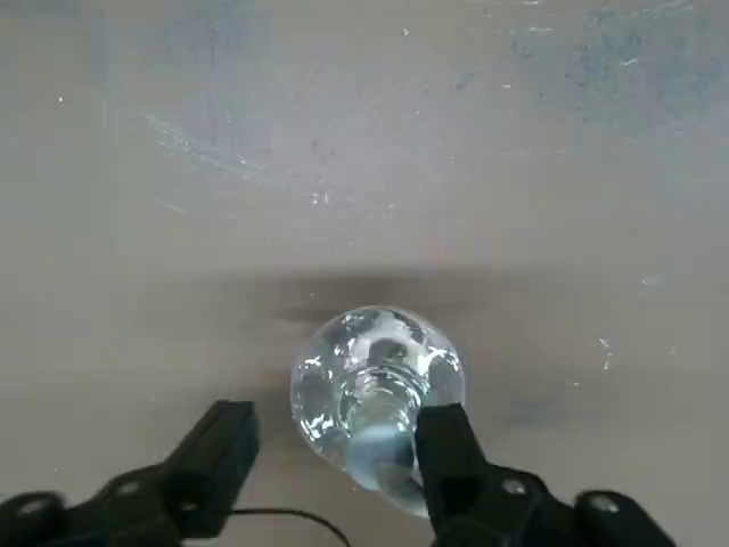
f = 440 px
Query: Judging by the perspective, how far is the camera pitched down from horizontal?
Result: approx. 83 degrees
